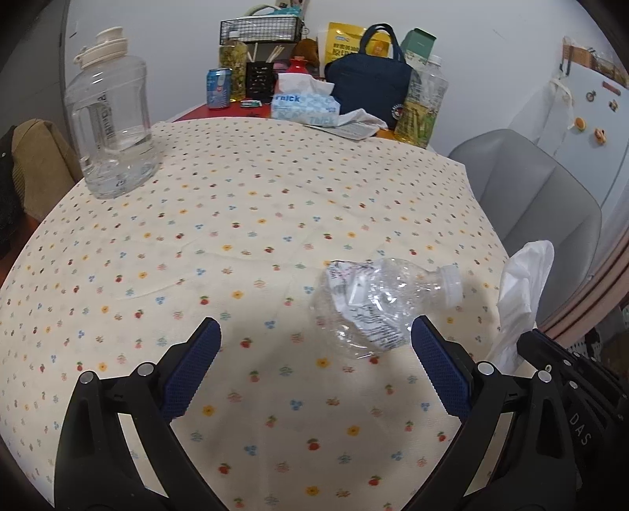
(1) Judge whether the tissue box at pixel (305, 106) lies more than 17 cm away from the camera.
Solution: Yes.
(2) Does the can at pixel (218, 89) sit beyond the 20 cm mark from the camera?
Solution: Yes.
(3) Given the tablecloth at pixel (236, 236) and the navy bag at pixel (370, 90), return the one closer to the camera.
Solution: The tablecloth.
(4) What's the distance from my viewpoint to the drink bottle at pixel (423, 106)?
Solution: 41.8 cm.
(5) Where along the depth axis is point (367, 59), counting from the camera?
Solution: 43.3 cm.
